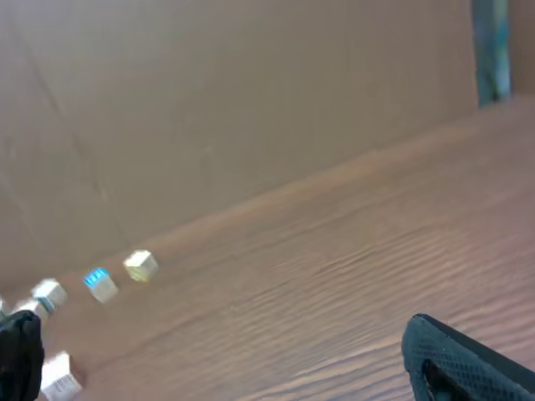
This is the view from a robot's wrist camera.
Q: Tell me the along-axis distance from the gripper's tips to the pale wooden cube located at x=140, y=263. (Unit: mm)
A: 353 mm
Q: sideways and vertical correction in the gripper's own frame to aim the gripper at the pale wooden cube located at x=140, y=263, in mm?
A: 129 mm to the left, 223 mm down
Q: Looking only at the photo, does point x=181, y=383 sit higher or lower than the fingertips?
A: lower
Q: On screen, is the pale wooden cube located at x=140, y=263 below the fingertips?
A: no
